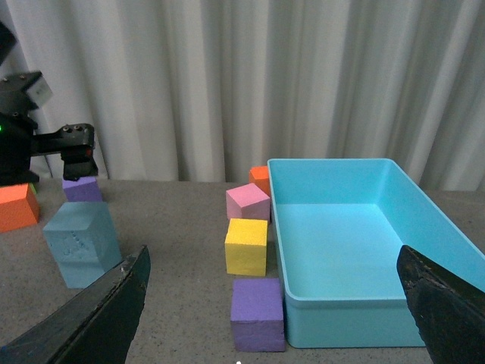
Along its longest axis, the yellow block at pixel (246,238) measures 0.083 m.
